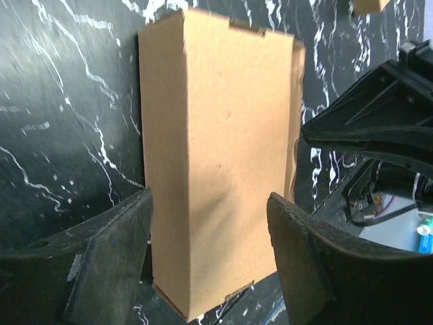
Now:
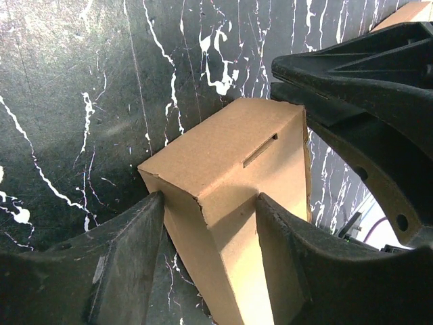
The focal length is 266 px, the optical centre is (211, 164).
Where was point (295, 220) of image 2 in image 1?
on the gripper
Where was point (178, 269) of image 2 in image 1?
[113, 166]
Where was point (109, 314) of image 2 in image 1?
on the gripper
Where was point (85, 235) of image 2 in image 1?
on the gripper
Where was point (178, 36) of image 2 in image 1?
out of view
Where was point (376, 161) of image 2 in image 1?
moved
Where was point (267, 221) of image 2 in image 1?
on the gripper
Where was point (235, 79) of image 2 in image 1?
out of view
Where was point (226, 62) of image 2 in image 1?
out of view
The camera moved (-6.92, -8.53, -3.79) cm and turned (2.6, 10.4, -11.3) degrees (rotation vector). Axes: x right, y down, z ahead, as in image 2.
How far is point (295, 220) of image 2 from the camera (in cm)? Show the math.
Same point in image 1: it moves with the camera, so can't triangulate
Depth by eye ≈ 9.9 cm
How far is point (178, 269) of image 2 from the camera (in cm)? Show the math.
Same point in image 1: (113, 166)
Lens distortion: small
With the camera's turn undone = (113, 166) rotated by (-2.6, -10.4, 11.3) degrees = (54, 153)
Shift in x = 54 − 178 = -124 px
Pixels from centre = 54 − 211 = -157 px
Depth = (focal length × move right − pixels from centre × move ahead) ÷ shift = (266 × (-6.92) − (-157) × (-3.79)) ÷ (-124) = (-1840.72 − 595.03) ÷ (-124) = -2435.75 ÷ (-124) = 19.6 cm
